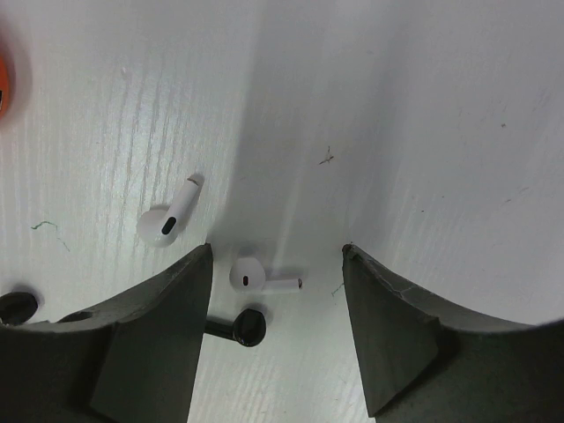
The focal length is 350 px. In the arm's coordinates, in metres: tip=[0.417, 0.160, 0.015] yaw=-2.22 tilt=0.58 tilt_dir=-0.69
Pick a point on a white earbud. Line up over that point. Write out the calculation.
White earbud: pixel (256, 278)
Where the gripper would land: (277, 249)
Offset right in the image ≈ -0.009 m
Offset up in the image ≈ -0.011 m
Image right, in the arm's axes = (cos(yaw), sin(yaw)) = (cos(-2.22), sin(-2.22)) = (-0.605, -0.797)
Image up, in the arm's axes = (-sin(yaw), cos(yaw)) = (0.797, -0.605)
Move = offset right · image right + offset up · image up = -0.009 · (-0.605, -0.797) + (-0.011) · (0.797, -0.605) = (-0.003, 0.014) m
New position = tip + move = (0.417, 0.160) + (-0.003, 0.014) = (0.414, 0.174) m
Distance to move = √((-0.003)² + 0.014²) = 0.014 m
Already lined up (within 0.02 m)? 0.014 < 0.02, so yes
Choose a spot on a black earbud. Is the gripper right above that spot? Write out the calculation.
Black earbud: pixel (242, 328)
Where the gripper would land: (277, 249)
Offset right in the image ≈ -0.016 m
Offset up in the image ≈ -0.037 m
Image right, in the arm's axes = (cos(yaw), sin(yaw)) = (cos(-2.22), sin(-2.22)) = (-0.605, -0.797)
Image up, in the arm's axes = (-sin(yaw), cos(yaw)) = (0.797, -0.605)
Move = offset right · image right + offset up · image up = -0.016 · (-0.605, -0.797) + (-0.037) · (0.797, -0.605) = (-0.020, 0.035) m
New position = tip + move = (0.417, 0.160) + (-0.020, 0.035) = (0.397, 0.195) m
Distance to move = √((-0.020)² + 0.035²) = 0.040 m
Lined up (within 0.02 m)? 0.040 ≥ 0.02, so no
